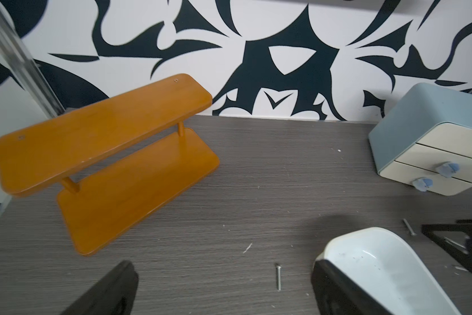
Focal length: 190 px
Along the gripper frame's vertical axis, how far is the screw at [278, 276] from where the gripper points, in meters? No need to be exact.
Go 0.21 m down.
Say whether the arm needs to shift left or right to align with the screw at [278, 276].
That's right.
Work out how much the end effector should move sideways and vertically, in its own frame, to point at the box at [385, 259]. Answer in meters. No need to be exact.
It's 0.29 m right and 0.20 m down in the gripper's frame.
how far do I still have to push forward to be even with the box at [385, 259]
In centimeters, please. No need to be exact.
Around 16 cm to go.
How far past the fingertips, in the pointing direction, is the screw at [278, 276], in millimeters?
142 mm from the fingertips.
